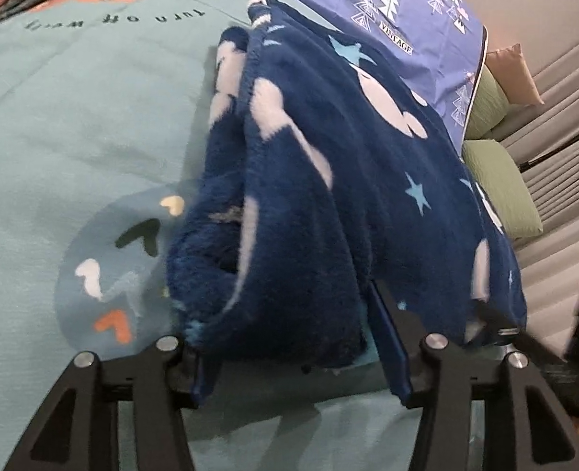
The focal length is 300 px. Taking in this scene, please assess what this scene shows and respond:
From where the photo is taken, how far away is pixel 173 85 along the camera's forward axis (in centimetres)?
14.5

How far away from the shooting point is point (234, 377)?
0.334ft

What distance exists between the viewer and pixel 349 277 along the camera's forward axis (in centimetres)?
10.4

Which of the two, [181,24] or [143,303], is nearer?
[143,303]

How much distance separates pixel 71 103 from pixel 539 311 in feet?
4.905

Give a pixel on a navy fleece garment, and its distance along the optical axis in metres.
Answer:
(312, 178), 0.104 metres

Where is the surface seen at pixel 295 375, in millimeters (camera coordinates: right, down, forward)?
(2, 59, 113)

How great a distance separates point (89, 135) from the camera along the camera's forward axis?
10.5cm

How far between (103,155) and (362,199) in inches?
4.41

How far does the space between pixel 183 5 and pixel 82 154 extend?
0.628 feet

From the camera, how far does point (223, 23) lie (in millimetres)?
206

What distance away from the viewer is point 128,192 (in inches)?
4.17

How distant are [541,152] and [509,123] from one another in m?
0.275

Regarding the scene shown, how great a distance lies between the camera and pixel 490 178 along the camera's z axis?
1.032 metres

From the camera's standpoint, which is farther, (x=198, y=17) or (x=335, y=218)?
(x=198, y=17)

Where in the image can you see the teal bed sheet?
(49, 125)

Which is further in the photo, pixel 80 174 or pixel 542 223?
pixel 542 223

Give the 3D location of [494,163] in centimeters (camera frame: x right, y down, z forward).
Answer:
(93.0, -31.3, 106.9)

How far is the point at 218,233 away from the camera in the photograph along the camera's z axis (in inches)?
3.97
